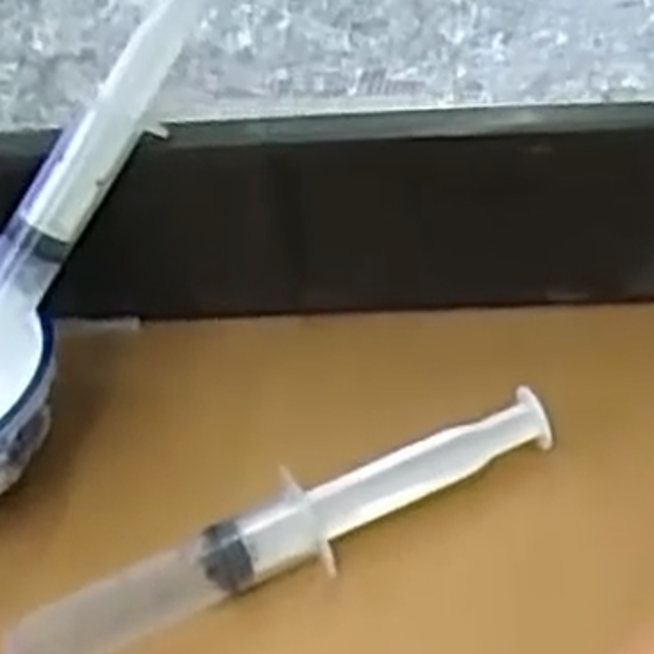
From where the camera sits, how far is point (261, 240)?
494mm

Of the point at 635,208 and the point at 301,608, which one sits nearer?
the point at 301,608

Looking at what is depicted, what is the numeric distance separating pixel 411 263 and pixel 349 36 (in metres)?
0.171

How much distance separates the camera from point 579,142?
1.444 feet

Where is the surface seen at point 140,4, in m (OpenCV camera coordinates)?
(-0.087, -0.149, 0.634)

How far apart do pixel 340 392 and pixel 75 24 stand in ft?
0.823

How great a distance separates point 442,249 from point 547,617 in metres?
0.139

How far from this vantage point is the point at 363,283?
0.507 meters

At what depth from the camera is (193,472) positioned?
48.5 centimetres

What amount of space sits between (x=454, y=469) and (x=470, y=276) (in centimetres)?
8.9

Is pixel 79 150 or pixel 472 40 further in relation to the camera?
pixel 472 40

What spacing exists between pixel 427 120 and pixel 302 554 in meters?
0.140

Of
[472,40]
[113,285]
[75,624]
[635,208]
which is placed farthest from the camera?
[472,40]

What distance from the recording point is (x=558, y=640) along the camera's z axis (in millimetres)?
402

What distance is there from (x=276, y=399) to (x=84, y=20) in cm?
23.9

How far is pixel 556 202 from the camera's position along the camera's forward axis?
1.527 feet

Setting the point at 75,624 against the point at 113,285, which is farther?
the point at 113,285

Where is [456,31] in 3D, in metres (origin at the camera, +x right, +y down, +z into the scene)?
(0.059, -0.134, 0.618)

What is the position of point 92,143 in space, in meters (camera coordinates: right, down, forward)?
(-0.074, -0.058, 0.440)

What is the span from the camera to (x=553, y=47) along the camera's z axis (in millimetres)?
568

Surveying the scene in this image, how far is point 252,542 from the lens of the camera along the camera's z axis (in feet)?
1.384

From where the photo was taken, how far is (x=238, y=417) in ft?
1.628

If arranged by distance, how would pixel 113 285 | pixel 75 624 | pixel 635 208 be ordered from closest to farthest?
pixel 75 624
pixel 635 208
pixel 113 285
